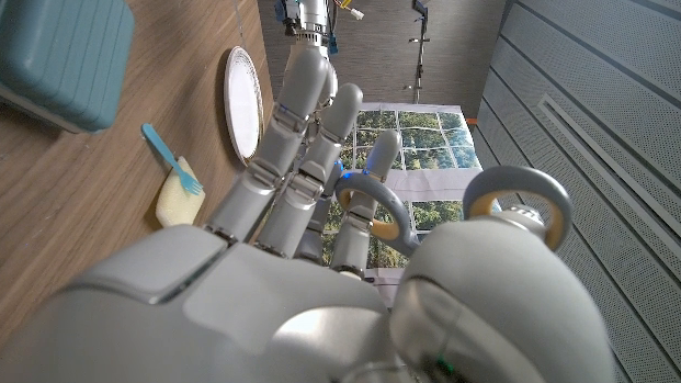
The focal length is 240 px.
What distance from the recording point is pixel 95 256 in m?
0.24

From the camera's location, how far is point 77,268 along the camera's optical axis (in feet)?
0.74

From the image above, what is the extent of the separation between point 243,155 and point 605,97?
165.1 centimetres

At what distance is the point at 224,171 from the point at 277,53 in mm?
1811

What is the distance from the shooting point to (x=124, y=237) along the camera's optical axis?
0.28 metres

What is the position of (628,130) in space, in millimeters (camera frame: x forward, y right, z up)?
(1074, 1277, 249)

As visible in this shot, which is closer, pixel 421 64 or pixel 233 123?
pixel 233 123

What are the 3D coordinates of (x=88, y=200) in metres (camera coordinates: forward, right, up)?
(0.236, -0.242, -0.008)

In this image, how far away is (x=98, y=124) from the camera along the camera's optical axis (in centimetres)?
20.2

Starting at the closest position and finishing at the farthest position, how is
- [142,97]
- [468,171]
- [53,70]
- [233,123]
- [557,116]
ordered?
[53,70] → [142,97] → [233,123] → [468,171] → [557,116]

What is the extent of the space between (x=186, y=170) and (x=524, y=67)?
215.1cm

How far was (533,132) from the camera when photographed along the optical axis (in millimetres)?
1585

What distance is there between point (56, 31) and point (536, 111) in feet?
6.74

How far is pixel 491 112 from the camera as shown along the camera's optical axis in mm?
2021

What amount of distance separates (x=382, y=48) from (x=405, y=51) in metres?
0.19

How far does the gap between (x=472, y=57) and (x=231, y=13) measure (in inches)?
80.34

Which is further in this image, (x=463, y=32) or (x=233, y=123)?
(x=463, y=32)

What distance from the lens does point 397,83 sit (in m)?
2.07

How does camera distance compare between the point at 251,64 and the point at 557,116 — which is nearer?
the point at 251,64

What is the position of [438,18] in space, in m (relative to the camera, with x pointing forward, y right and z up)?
(1.885, 0.739, 1.209)

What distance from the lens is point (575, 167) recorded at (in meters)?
1.30

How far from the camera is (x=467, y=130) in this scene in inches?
43.15

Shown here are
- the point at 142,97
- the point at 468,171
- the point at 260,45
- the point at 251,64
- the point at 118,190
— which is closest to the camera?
the point at 118,190
